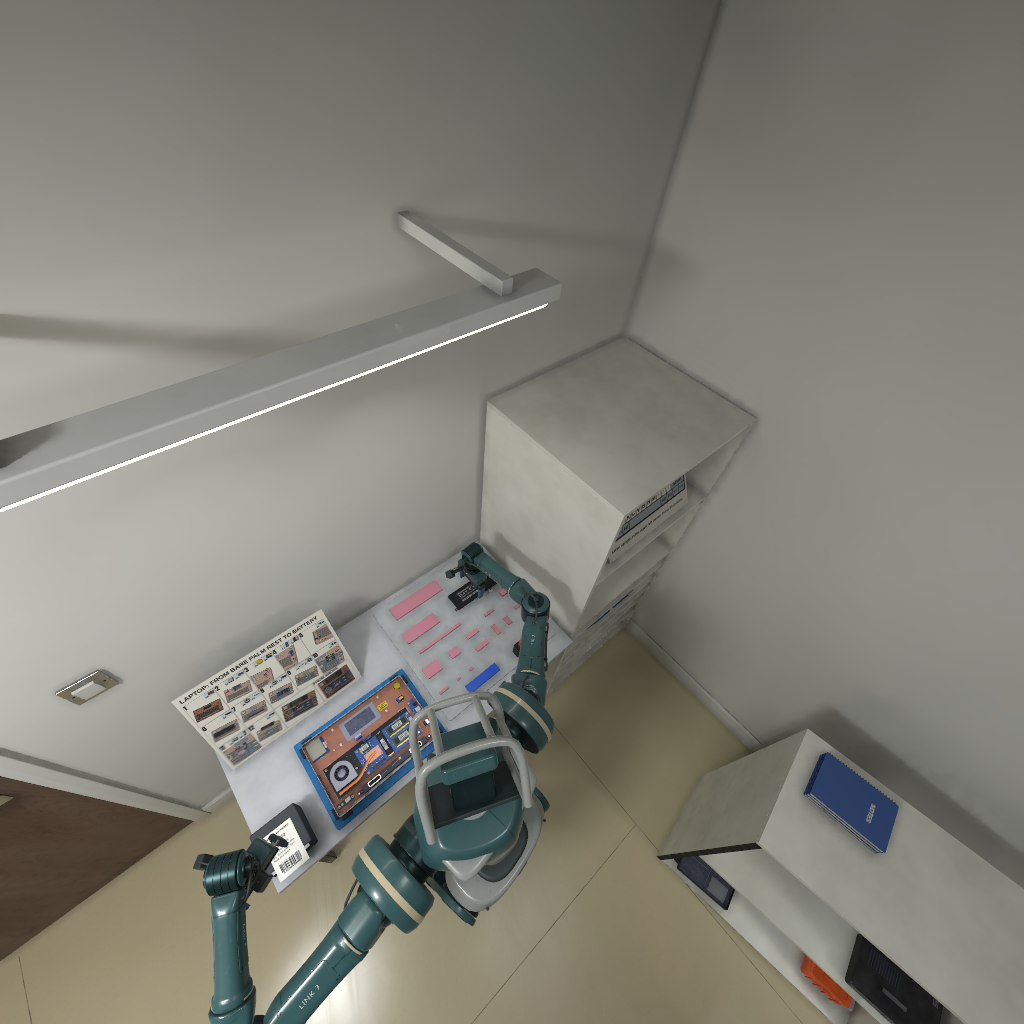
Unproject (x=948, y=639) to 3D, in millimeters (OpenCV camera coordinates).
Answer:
(1246, 364, 1340)

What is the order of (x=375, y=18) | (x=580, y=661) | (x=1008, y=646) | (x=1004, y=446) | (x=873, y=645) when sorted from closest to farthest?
(x=375, y=18), (x=1004, y=446), (x=1008, y=646), (x=873, y=645), (x=580, y=661)

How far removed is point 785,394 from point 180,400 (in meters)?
1.449

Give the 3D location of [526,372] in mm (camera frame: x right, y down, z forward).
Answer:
(45, -434, 1461)

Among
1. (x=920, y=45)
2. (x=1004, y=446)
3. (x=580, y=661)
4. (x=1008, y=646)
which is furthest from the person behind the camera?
(x=580, y=661)

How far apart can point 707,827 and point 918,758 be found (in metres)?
0.749

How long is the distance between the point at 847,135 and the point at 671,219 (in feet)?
1.472

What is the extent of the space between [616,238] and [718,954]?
2578mm

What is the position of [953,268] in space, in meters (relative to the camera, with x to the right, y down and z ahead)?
(0.920, -0.507, 0.978)

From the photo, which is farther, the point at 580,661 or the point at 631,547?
the point at 580,661

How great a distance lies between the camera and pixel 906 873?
1284 millimetres

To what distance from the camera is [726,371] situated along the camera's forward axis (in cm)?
146.6

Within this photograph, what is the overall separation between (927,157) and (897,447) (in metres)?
0.628

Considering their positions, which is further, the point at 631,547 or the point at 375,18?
the point at 631,547

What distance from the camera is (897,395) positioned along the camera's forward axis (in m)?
1.157

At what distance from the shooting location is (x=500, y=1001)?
1.682 meters

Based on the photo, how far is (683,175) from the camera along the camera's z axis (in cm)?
129.1

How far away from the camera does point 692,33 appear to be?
3.478ft

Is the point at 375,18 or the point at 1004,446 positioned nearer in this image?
the point at 375,18

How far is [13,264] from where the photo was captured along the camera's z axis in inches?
23.64

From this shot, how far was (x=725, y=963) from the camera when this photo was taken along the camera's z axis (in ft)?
5.890

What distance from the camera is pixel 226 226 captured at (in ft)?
2.367

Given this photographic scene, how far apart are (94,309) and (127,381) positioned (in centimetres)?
12.0
